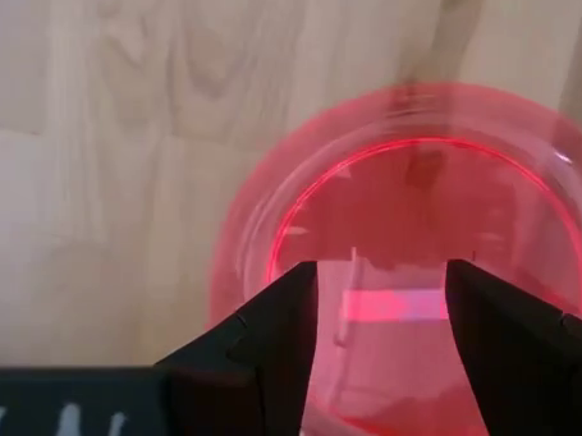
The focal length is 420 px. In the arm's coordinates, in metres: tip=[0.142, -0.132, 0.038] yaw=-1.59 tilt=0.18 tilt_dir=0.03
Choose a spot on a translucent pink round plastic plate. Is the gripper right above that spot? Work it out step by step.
Translucent pink round plastic plate: at (441, 232)
Spot straight below the gripper: (369, 239)
Offset right in the image ~ 0.027 m
Offset up in the image ~ 0.003 m
Image right, in the arm's axes = (cos(yaw), sin(yaw)) = (cos(-1.59), sin(-1.59)) = (-0.019, -1.000)
Image up, in the arm's axes = (-sin(yaw), cos(yaw)) = (1.000, -0.019)
Move = offset right * image right + offset up * image up = 0.027 * (-0.019, -1.000) + 0.003 * (1.000, -0.019) = (0.002, -0.027) m
Goal = tip + move = (0.142, -0.132) + (0.002, -0.027) = (0.144, -0.159) m
Distance to move = sqrt(0.002**2 + (-0.027)**2) = 0.027 m
Lined up (within 0.02 m)? 0.027 >= 0.02, so no
